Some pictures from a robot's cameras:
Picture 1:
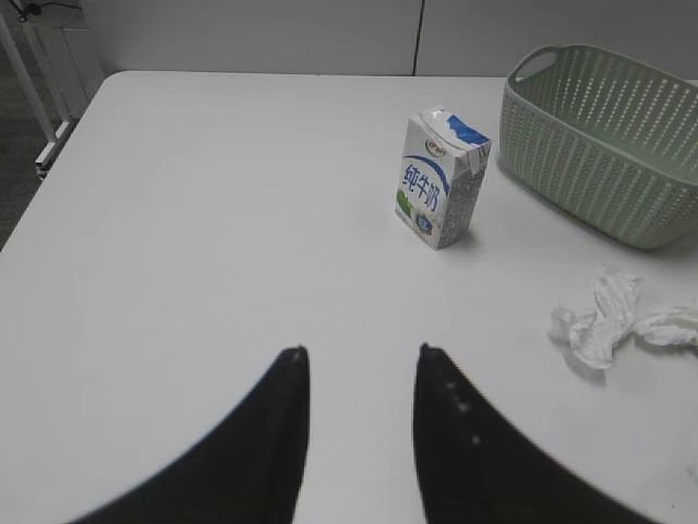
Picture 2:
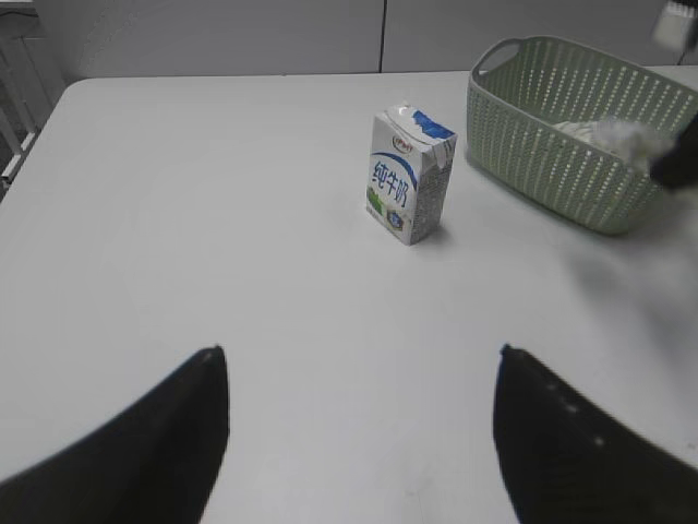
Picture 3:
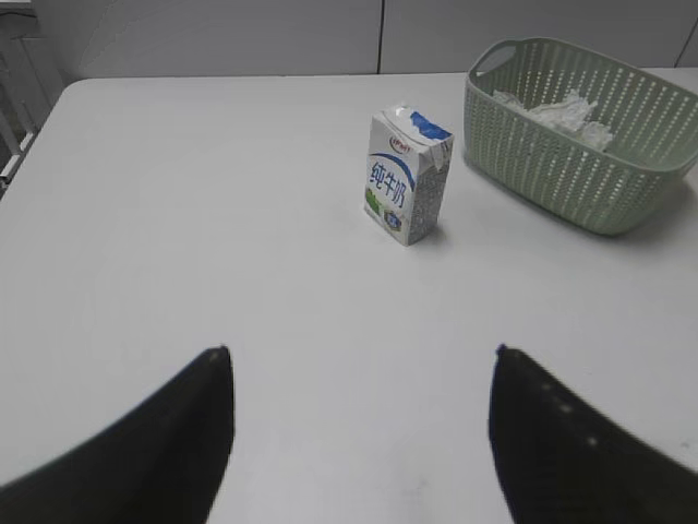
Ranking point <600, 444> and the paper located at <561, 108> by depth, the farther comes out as the paper located at <561, 108>.
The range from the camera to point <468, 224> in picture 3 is 51.7 cm.
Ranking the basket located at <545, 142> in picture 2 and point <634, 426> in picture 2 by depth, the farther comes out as the basket located at <545, 142> in picture 2.
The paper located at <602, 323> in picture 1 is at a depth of 43.5 cm.
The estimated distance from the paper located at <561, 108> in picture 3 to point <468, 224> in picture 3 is 17.5 cm.
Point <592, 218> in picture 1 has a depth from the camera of 50.2 cm.
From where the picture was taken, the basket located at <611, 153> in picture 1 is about 44.6 cm away.
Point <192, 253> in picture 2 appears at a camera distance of 47.5 cm.
